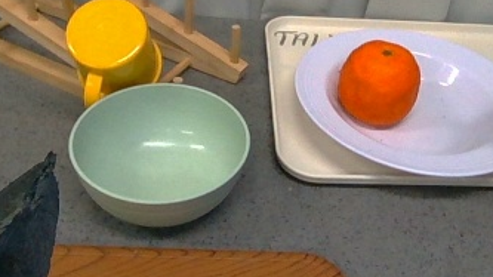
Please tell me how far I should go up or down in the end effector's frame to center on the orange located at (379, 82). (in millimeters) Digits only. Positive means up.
-196
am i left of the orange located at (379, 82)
yes
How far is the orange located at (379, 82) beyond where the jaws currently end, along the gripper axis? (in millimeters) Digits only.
367
